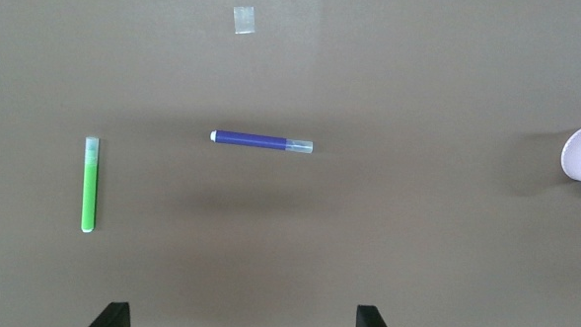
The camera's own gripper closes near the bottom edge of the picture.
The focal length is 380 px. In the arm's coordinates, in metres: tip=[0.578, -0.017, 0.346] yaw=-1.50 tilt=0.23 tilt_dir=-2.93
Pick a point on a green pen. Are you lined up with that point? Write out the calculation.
Green pen: at (91, 164)
Where the gripper would land: (250, 132)
Gap right in the picture ≈ -0.211 m
Gap up in the picture ≈ -0.036 m
Picture right, in the arm's axes = (cos(yaw), sin(yaw)) = (cos(-1.50), sin(-1.50)) = (0.071, -0.997)
Picture up, in the arm's axes = (-sin(yaw), cos(yaw)) = (0.997, 0.071)
Move = gap right × picture right + gap up × picture up = -0.211 × (0.071, -0.997) + (-0.036) × (0.997, 0.071) = (-0.051, 0.208) m
Target = tip + move = (0.578, -0.017) + (-0.051, 0.208) = (0.527, 0.191) m
Distance to move = √((-0.051)² + 0.208²) = 0.214 m
Lined up (within 0.02 m)? 0.214 ≥ 0.02, so no
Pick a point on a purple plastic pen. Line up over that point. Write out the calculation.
Purple plastic pen: at (222, 136)
Where the gripper would land: (250, 132)
Gap right in the picture ≈ -0.037 m
Gap up in the picture ≈ -0.004 m
Picture right, in the arm's axes = (cos(yaw), sin(yaw)) = (cos(-1.50), sin(-1.50)) = (0.071, -0.997)
Picture up, in the arm's axes = (-sin(yaw), cos(yaw)) = (0.997, 0.071)
Move = gap right × picture right + gap up × picture up = -0.037 × (0.071, -0.997) + (-0.004) × (0.997, 0.071) = (-0.007, 0.037) m
Target = tip + move = (0.578, -0.017) + (-0.007, 0.037) = (0.571, 0.020) m
Distance to move = √((-0.007)² + 0.037²) = 0.038 m
Lined up before moving (within 0.02 m)? 0.038 ≥ 0.02, so no
